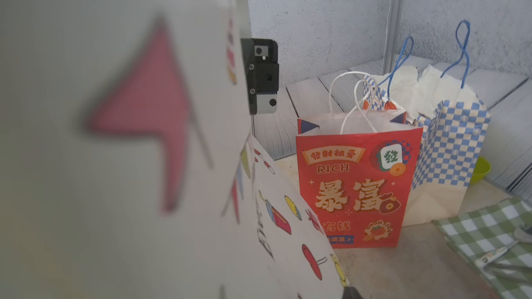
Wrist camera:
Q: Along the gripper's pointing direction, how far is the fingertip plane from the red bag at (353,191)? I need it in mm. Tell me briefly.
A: Approximately 284 mm.
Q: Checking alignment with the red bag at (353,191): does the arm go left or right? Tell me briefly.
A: Right, judging by the image.
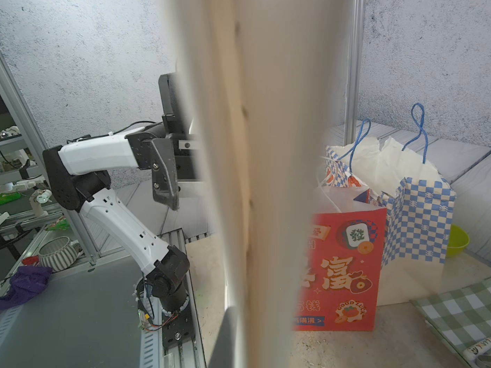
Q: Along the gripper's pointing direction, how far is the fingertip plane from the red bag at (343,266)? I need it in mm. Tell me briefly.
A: Approximately 253 mm.
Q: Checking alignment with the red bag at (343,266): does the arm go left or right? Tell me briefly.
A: Right, judging by the image.
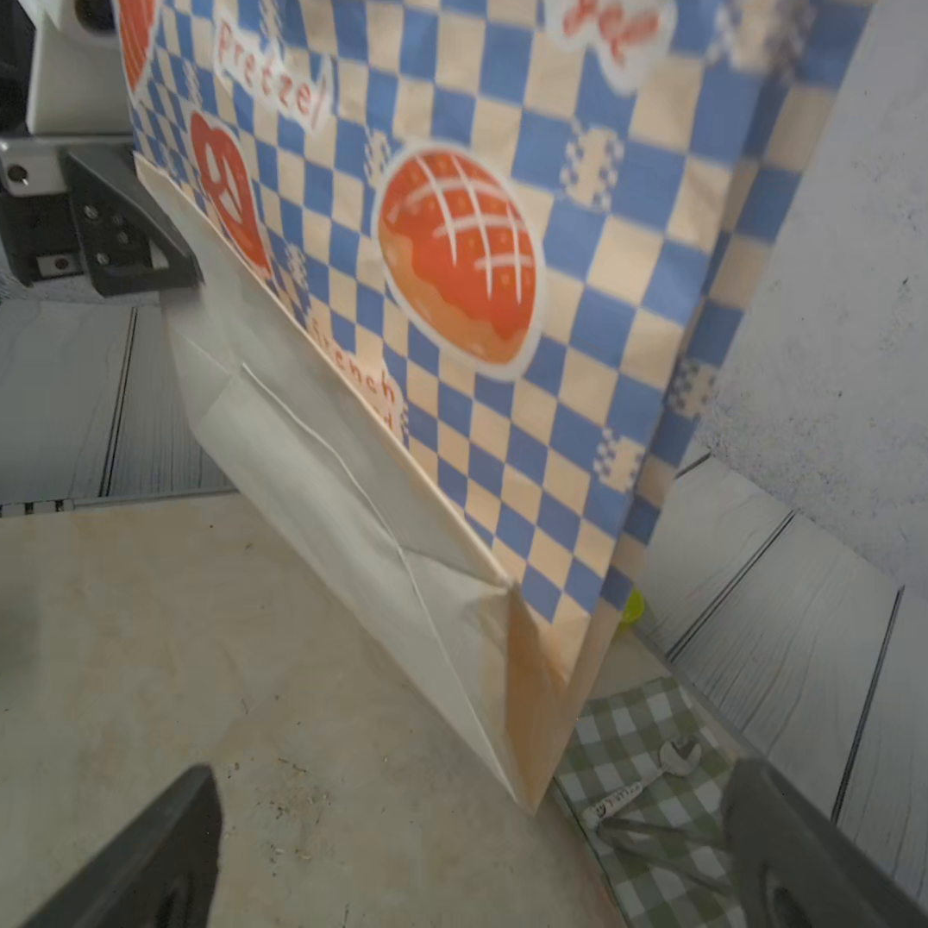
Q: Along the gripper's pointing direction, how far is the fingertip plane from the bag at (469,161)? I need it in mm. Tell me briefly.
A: Approximately 67 mm.
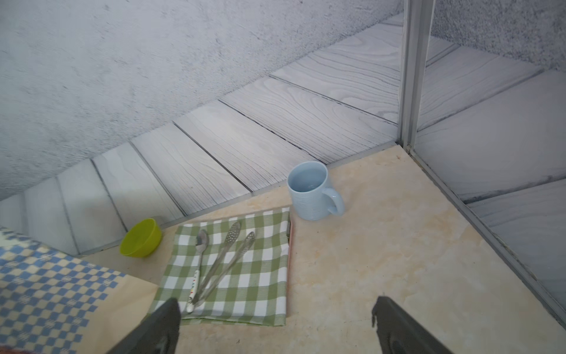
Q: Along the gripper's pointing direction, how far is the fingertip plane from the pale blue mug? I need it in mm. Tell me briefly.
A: Approximately 266 mm.
